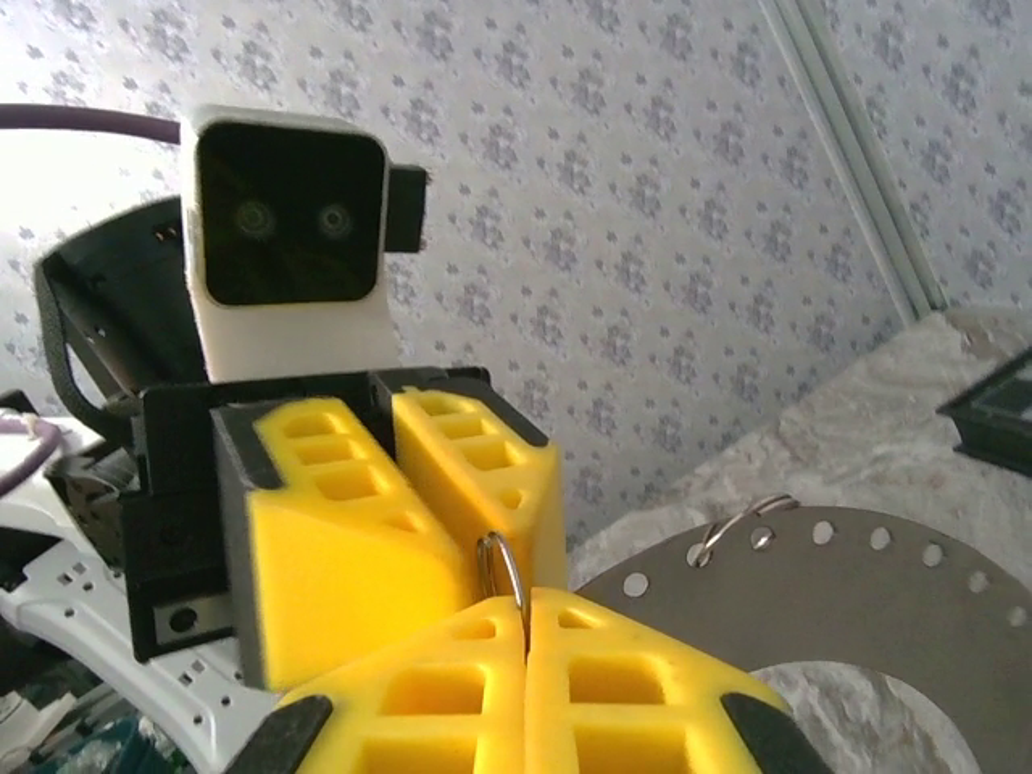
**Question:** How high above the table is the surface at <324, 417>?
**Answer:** 33.8 cm

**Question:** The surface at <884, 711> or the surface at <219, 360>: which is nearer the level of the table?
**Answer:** The surface at <884, 711>

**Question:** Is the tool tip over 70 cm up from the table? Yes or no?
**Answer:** No

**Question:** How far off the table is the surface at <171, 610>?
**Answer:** 31.6 cm

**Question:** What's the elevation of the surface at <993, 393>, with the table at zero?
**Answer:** 4.3 cm

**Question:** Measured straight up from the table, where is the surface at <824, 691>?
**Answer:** 0.0 cm

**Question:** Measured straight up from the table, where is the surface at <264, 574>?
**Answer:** 32.5 cm

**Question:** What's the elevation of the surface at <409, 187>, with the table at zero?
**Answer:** 37.2 cm

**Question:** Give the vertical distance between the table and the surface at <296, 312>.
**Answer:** 36.0 cm

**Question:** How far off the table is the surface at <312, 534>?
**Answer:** 32.8 cm

